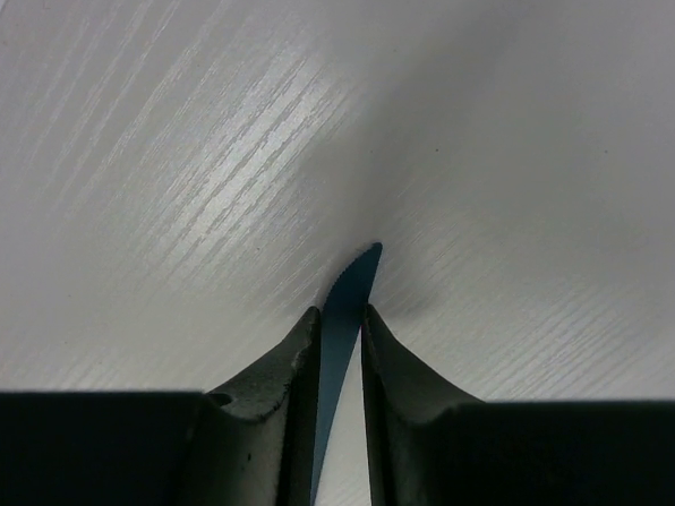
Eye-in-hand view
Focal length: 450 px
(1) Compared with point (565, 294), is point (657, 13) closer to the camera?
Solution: Yes
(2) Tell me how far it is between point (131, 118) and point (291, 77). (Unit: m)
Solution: roughly 0.048 metres
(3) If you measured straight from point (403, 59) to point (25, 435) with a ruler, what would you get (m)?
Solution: Straight line: 0.118 metres.
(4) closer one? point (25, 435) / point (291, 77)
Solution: Pretty sure it's point (25, 435).
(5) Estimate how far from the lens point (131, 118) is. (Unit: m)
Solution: Estimated at 0.130 metres.
